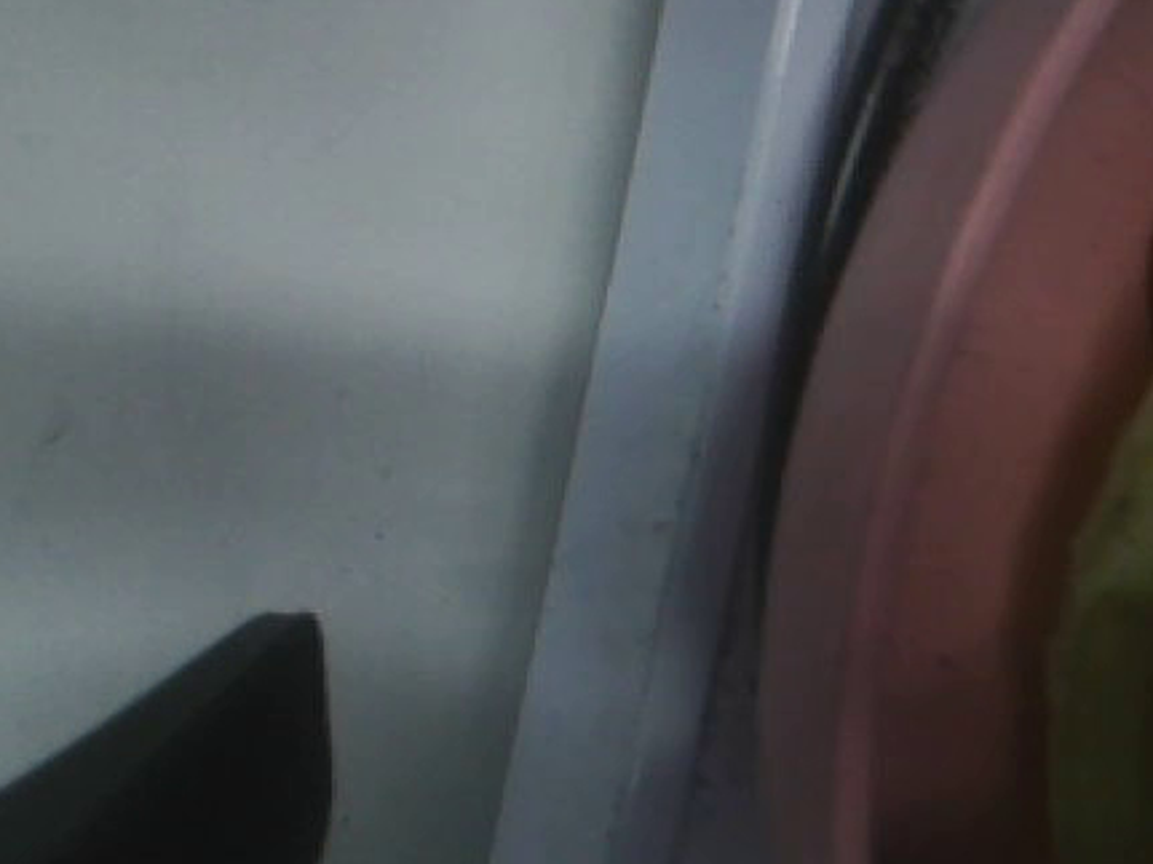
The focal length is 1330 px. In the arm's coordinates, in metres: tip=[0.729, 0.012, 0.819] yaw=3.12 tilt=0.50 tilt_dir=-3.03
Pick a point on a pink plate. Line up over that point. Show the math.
Pink plate: pixel (975, 445)
Spot straight below the gripper: (499, 455)
Error right in the image: about 0.027 m
Error up in the image: about 0.019 m
Image right, in the arm's axes = (cos(yaw), sin(yaw)) = (cos(3.12), sin(3.12)) = (-1.000, 0.022)
Image up, in the arm's axes = (-sin(yaw), cos(yaw)) = (-0.022, -1.000)
Move = error right * image right + error up * image up = 0.027 * (-1.000, 0.022) + 0.019 * (-0.022, -1.000) = (-0.027, -0.018) m
New position = tip + move = (0.729, 0.012) + (-0.027, -0.018) = (0.702, -0.006) m
Length of the move = sqrt((-0.027)^2 + (-0.018)^2) = 0.032 m
Lined up before the move (within 0.02 m)? 0.032 >= 0.02, so no
